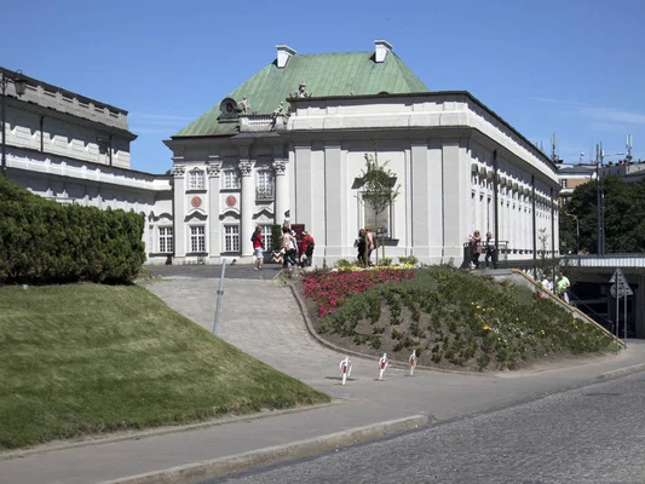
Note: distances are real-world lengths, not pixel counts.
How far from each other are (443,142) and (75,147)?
31.7 m

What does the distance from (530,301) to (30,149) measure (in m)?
30.9

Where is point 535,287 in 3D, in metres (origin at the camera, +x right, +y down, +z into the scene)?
(8.39, 1.79, 41.40)

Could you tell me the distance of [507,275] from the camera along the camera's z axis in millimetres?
41844

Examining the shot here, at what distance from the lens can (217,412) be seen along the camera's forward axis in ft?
51.8

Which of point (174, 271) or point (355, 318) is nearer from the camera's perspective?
point (355, 318)

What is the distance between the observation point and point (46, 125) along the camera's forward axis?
68.7 meters

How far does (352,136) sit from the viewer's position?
52.3 metres

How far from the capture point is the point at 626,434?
578 inches

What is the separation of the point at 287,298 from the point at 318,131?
19.1m

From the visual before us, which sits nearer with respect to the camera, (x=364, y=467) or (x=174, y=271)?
(x=364, y=467)

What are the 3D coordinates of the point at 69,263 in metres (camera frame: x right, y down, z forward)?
(-4.41, 0.37, 18.41)

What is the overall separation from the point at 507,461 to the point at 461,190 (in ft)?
130

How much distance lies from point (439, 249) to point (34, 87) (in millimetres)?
30453

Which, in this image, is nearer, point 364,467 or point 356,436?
point 364,467

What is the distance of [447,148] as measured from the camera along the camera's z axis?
51512mm

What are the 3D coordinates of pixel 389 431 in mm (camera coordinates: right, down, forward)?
(1028, 2924, 16242)

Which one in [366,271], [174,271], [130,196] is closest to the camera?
[366,271]

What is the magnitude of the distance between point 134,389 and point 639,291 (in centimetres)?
4939

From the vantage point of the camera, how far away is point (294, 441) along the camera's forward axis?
553 inches

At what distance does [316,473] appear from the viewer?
471 inches

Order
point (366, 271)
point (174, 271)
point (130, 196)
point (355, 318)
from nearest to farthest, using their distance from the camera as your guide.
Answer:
1. point (355, 318)
2. point (366, 271)
3. point (174, 271)
4. point (130, 196)

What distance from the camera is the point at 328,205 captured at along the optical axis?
174 feet
